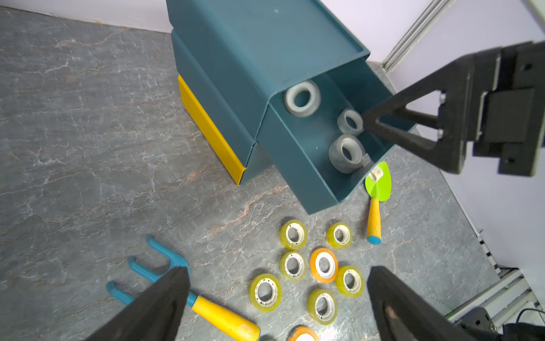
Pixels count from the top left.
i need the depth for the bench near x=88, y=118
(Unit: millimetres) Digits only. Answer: 334
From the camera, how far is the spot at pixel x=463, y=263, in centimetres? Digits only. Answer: 45.7
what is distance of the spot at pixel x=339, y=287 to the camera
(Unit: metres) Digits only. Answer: 0.340
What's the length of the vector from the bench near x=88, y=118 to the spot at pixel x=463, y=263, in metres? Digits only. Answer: 0.842
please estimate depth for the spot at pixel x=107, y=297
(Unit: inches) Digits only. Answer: 9.9
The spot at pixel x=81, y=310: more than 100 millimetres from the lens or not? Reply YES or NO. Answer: YES
